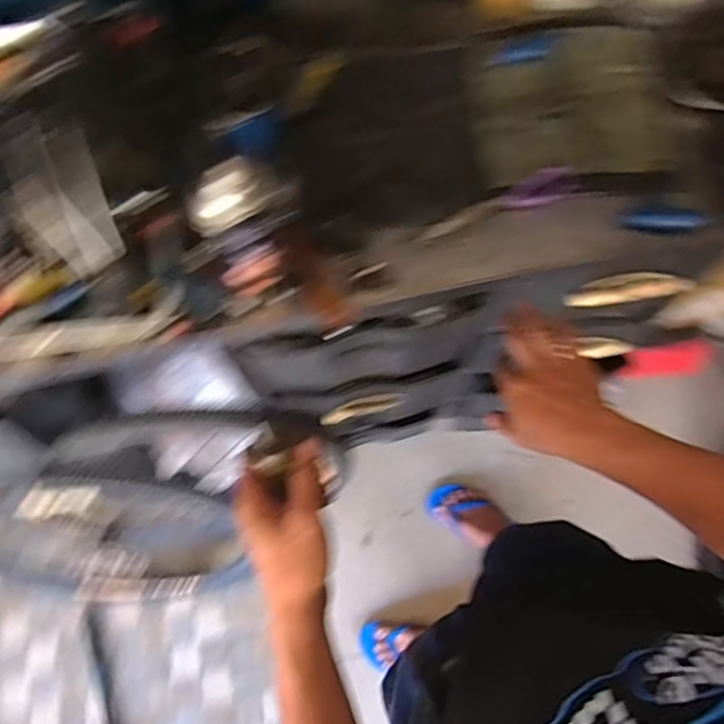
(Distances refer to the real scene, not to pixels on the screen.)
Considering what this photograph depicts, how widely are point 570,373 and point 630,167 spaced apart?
30.8cm

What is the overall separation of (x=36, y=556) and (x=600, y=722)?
1420 millimetres

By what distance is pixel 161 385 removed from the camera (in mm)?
1184

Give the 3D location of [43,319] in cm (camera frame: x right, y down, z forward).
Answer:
(-32.2, -4.2, 60.1)

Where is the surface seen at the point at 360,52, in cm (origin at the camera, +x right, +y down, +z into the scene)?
(-0.4, -38.9, 78.2)

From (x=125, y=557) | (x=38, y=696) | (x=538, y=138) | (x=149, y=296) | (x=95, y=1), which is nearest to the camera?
(x=149, y=296)

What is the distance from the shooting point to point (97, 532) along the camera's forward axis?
1.15 m

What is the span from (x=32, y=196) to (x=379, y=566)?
3.648 ft

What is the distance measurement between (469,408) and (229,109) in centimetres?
84.4

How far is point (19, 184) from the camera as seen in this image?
1.865 ft

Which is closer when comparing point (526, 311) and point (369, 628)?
point (526, 311)

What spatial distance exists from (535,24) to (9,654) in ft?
5.39

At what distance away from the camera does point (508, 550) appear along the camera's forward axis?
2.542 ft

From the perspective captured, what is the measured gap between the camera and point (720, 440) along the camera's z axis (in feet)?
4.99

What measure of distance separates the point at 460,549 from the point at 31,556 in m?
0.99

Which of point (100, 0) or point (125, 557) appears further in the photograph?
point (125, 557)

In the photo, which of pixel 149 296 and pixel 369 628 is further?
pixel 369 628

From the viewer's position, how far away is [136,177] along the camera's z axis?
2.000 feet

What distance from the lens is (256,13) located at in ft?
2.37

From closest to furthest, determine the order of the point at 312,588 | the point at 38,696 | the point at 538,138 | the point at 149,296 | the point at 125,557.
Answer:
the point at 312,588 < the point at 149,296 < the point at 538,138 < the point at 125,557 < the point at 38,696

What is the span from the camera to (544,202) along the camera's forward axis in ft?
2.38

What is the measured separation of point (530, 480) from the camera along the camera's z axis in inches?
54.29

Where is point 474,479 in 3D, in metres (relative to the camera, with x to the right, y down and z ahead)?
(0.265, 0.281, 1.425)
